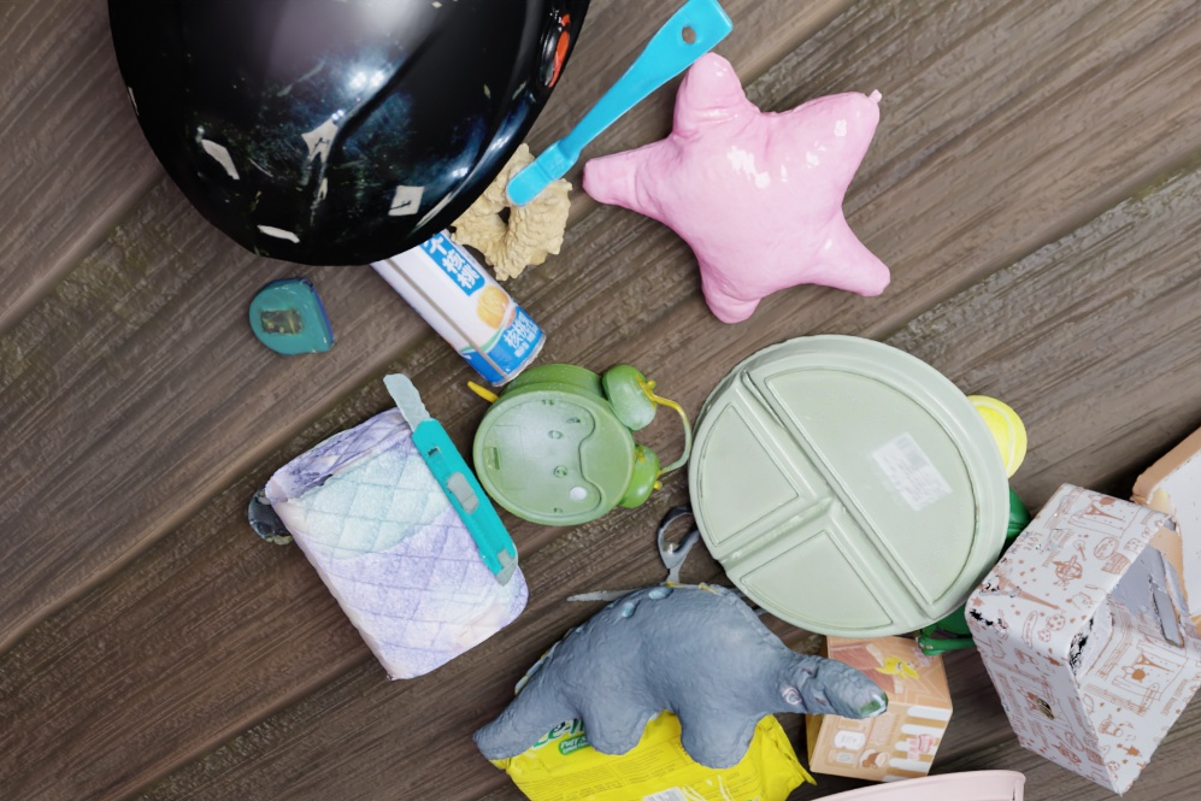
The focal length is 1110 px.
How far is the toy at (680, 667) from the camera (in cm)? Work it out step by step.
Edge pixels: (518, 690), (887, 706)
Physical size ≈ 28.4 cm
Apparent size = sqrt((887 - 518)^2 + (706 - 690)^2) = 369 px
Distance from the camera = focal length * physical size / apparent size = 1110 * 28.4 / 369 = 85.4 cm
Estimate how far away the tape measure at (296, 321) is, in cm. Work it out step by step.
Edge pixels: (248, 317), (328, 317)
Physical size ≈ 5.7 cm
Apparent size = 328 - 248 = 80 px
Distance from the camera = focal length * physical size / apparent size = 1110 * 5.7 / 80 = 79.1 cm
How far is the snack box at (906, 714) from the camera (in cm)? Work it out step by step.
Edge pixels: (805, 717), (951, 717)
Physical size ≈ 12.0 cm
Apparent size = 951 - 805 = 146 px
Distance from the camera = focal length * physical size / apparent size = 1110 * 12.0 / 146 = 91.2 cm
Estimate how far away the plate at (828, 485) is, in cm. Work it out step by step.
Edge pixels: (688, 485), (1009, 485)
Physical size ≈ 22.5 cm
Apparent size = 1009 - 688 = 321 px
Distance from the camera = focal length * physical size / apparent size = 1110 * 22.5 / 321 = 77.8 cm
